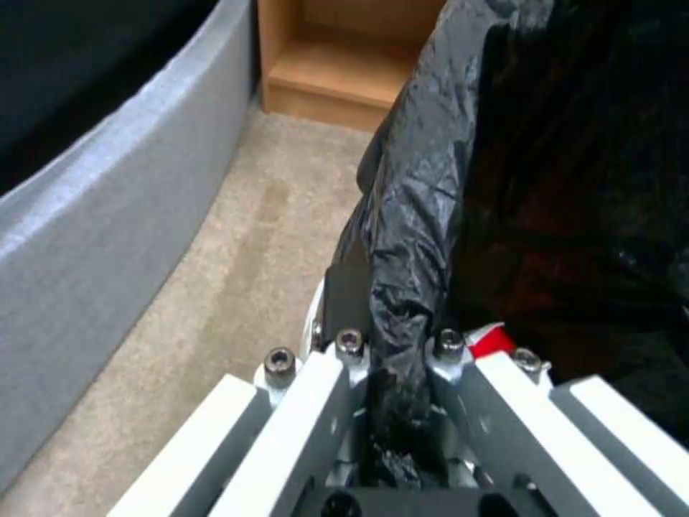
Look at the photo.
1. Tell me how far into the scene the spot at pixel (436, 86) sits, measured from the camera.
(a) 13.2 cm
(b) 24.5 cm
a
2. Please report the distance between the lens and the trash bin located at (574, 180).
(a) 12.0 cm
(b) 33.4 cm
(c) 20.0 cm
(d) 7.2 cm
c
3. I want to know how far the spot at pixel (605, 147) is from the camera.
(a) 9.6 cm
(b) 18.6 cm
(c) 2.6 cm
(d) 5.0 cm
b
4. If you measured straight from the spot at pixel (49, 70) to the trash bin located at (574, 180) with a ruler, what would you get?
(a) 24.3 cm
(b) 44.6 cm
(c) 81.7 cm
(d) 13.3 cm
b
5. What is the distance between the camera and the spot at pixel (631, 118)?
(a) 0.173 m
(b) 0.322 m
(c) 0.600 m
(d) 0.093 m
a
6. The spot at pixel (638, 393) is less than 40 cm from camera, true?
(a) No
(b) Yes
b
